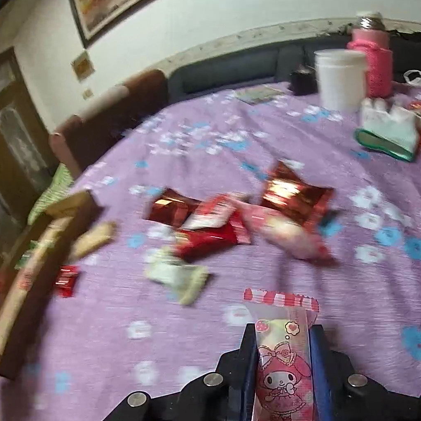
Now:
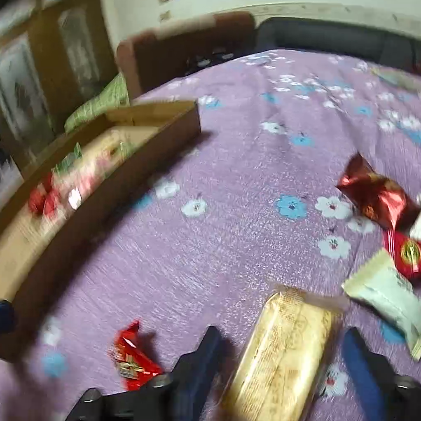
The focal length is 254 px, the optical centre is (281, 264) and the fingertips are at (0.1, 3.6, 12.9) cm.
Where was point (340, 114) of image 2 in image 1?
[182, 157]
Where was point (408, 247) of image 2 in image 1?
[180, 237]
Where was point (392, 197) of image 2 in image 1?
[177, 209]
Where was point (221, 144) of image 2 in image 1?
[110, 214]
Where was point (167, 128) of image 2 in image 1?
[77, 214]
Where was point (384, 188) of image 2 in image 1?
[173, 206]
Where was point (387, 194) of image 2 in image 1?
[176, 209]
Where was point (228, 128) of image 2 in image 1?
[116, 200]
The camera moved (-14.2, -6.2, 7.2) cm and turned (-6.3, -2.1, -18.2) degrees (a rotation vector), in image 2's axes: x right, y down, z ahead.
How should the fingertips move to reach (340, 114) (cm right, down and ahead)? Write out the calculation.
Match in image 1: (182, 157)
Lens distortion: too large to triangulate
Estimated depth ≈ 25.4 cm
Right of the camera ≈ 6.9 cm
Down from the camera ≈ -17.7 cm
Offset = (right, down, depth) − fingertips = (6.9, -17.7, 25.4) − (0.1, 3.6, 12.9) = (6.8, -21.3, 12.5) cm
Would the fingertips close on that exact spot? no
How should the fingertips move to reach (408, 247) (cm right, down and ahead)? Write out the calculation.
Match in image 1: (180, 237)
Lens distortion: too large to triangulate
Estimated depth ≈ 13.8 cm
Right of the camera ≈ 7.6 cm
Down from the camera ≈ -1.0 cm
Offset = (right, down, depth) − fingertips = (7.6, -1.0, 13.8) − (0.1, 3.6, 12.9) = (7.5, -4.6, 0.9) cm
Would the fingertips close on that exact spot? no
